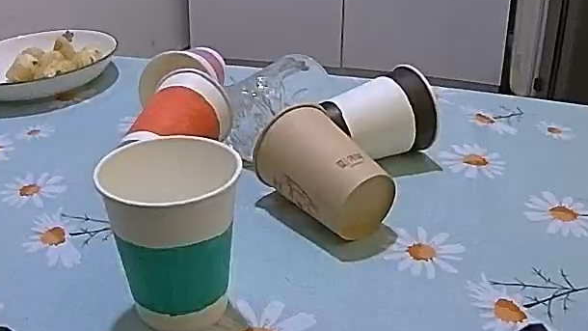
Operator: What's the grasp width for the teal-sleeved paper cup seen at (175, 268)?
A: 1.2 inches
B: 2.4 inches
C: 0.6 inches
Robot: B
Operator: What's your best estimate of how long the teal-sleeved paper cup seen at (175, 268) is?
A: 2.5 inches
B: 4.2 inches
Robot: B
